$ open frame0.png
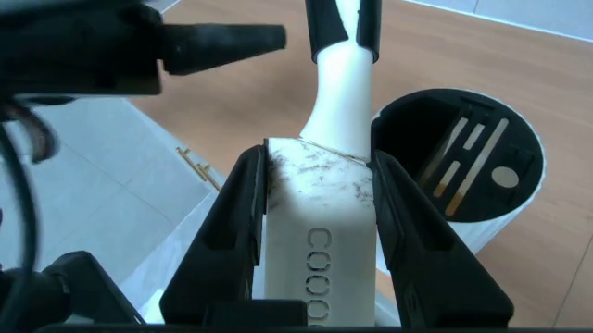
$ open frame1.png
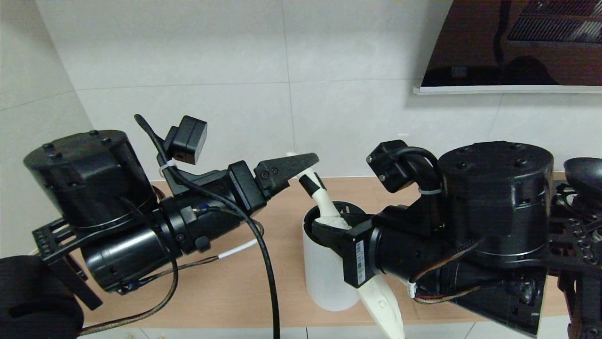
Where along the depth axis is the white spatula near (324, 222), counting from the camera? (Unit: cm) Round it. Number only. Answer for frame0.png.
12
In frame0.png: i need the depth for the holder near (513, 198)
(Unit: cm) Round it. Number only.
24
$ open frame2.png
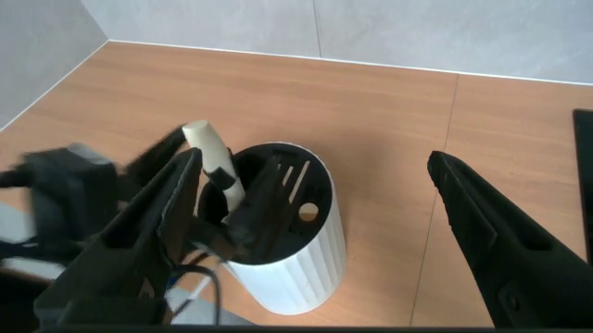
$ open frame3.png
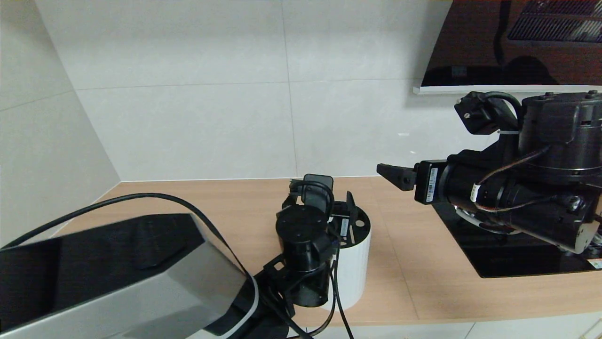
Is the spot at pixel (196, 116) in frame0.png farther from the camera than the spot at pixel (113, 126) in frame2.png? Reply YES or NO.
NO.
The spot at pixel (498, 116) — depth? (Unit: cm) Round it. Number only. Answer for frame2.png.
58
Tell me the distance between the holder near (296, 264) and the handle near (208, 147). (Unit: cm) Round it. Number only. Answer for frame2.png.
14
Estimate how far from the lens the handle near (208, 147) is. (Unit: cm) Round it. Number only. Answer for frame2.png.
25
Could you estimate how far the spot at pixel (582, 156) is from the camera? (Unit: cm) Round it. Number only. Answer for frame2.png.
50
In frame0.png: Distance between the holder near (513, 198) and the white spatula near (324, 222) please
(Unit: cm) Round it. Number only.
20
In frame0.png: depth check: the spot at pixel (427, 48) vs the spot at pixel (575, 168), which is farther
spot at pixel (427, 48)
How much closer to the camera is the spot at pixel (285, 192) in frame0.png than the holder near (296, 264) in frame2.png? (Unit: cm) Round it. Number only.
17
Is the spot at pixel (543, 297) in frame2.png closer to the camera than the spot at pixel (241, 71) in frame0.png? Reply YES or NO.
YES.
